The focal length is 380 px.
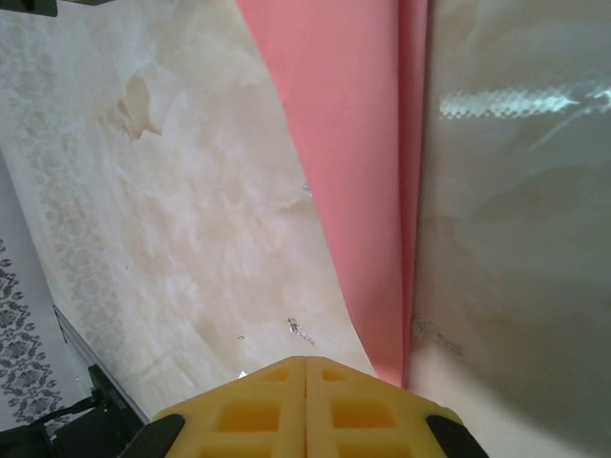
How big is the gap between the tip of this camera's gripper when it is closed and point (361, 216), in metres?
0.042

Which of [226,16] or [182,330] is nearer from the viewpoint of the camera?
[226,16]

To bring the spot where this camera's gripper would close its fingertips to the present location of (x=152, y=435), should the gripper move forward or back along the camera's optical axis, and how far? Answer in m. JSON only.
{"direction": "back", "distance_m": 0.035}

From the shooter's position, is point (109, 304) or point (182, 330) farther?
point (109, 304)

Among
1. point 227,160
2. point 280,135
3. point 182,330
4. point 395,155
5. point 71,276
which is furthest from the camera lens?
point 71,276

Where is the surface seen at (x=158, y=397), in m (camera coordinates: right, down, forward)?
(-0.120, 0.134, 0.303)

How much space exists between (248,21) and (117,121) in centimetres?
12.3

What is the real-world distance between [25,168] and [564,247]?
52.3 centimetres

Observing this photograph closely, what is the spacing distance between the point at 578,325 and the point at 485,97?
45 mm

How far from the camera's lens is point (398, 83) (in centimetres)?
7.8

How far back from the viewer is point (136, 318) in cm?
28.1

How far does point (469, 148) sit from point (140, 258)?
210 millimetres

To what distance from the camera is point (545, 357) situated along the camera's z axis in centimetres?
7.4

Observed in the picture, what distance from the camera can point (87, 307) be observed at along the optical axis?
408 mm

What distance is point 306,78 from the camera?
0.094 meters

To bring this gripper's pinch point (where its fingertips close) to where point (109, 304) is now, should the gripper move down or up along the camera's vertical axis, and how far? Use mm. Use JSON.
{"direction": "down", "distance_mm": 28}

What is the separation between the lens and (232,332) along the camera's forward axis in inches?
6.75

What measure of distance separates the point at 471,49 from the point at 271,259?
0.088m

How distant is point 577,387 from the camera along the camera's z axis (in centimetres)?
7.2

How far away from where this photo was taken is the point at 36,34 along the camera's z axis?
0.814ft

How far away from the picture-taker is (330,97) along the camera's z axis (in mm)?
90

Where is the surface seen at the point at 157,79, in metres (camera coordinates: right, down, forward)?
(-0.061, -0.063, 0.152)

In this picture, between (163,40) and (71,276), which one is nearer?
(163,40)

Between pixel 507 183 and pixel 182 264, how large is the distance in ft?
0.514

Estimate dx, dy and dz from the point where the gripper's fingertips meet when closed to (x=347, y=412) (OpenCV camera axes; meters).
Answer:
(0.007, -0.001, -0.023)

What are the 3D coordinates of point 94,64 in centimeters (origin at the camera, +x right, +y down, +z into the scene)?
(-11.0, -8.8, 19.3)

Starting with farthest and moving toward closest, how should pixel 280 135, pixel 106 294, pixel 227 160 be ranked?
pixel 106 294, pixel 227 160, pixel 280 135
